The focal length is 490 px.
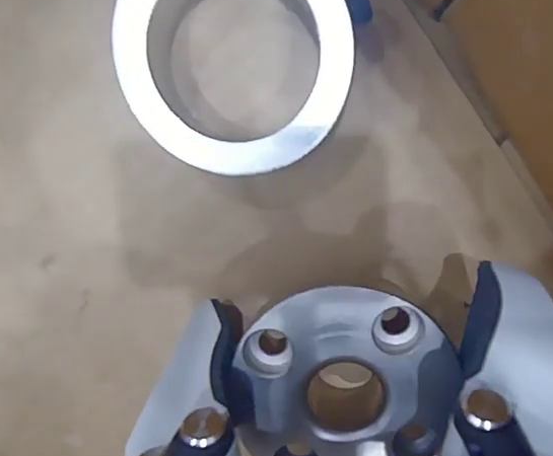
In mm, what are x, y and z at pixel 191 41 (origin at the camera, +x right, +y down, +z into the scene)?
(-19, -41, 119)

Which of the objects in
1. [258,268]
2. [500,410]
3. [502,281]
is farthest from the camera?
[258,268]

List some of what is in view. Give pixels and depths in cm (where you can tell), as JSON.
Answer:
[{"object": "holed disc", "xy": [344, 390], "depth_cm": 11.6}, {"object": "ring", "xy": [230, 40]}]

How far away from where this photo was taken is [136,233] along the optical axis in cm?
12.8

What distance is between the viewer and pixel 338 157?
4.66 inches

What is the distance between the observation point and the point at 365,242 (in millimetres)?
120

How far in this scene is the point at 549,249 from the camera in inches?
4.51

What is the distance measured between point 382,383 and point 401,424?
10mm

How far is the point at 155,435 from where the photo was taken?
0.089 m

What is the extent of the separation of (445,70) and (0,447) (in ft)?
0.523

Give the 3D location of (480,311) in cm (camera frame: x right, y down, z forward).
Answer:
(4.4, 1.8, 9.9)

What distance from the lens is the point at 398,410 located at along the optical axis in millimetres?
102

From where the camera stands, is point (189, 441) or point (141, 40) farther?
point (141, 40)

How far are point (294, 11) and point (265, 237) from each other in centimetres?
5.2

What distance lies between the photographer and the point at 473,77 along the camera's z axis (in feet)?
0.365

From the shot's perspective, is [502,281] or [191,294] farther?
[191,294]

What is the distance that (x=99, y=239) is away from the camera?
129 mm

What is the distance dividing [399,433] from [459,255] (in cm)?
4.7
